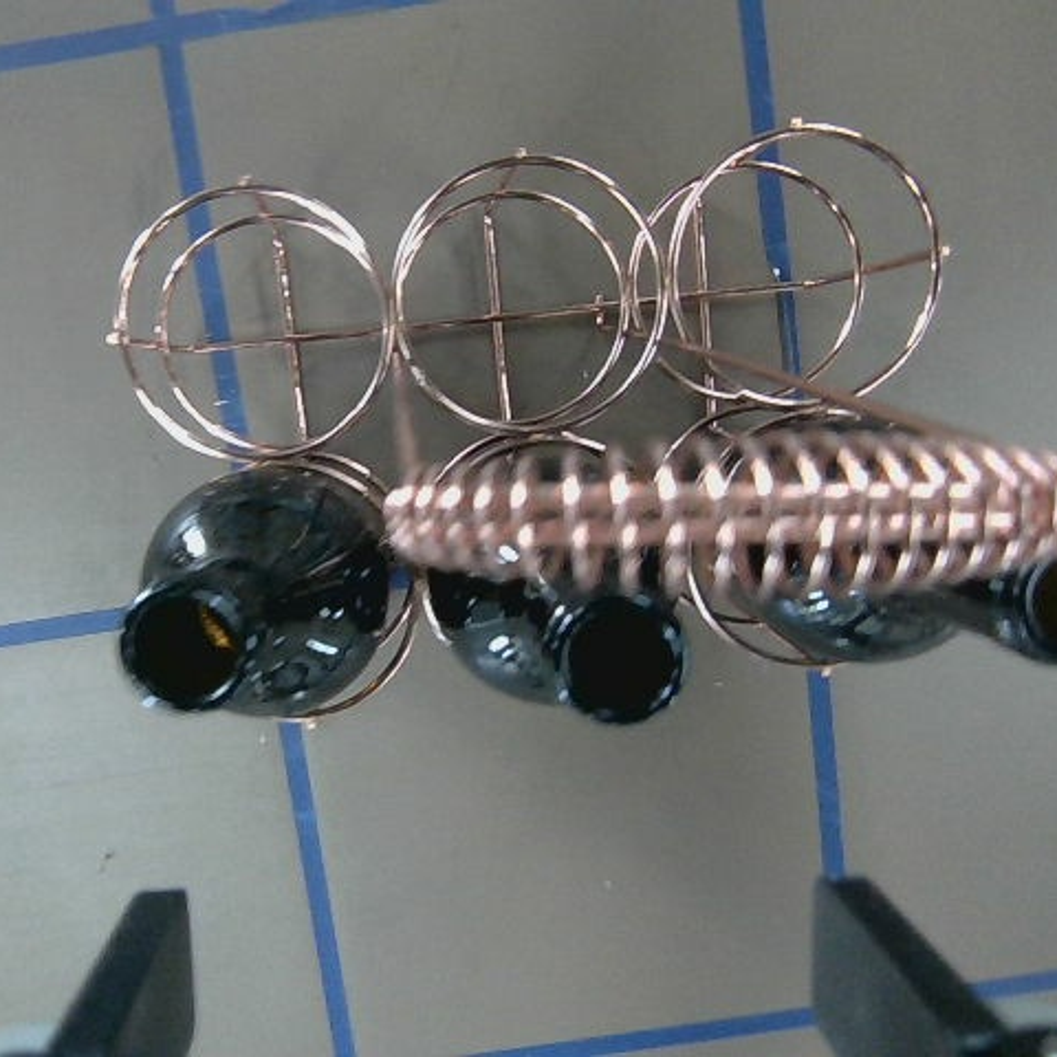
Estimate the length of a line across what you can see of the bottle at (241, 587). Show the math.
Actual size ≈ 6.8 cm
Edges: (145, 556), (377, 633)
Apparent size = √((377 - 145)² + (633 - 556)²) = 244 px
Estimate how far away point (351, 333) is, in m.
0.43
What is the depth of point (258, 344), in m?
0.43
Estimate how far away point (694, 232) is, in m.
0.42
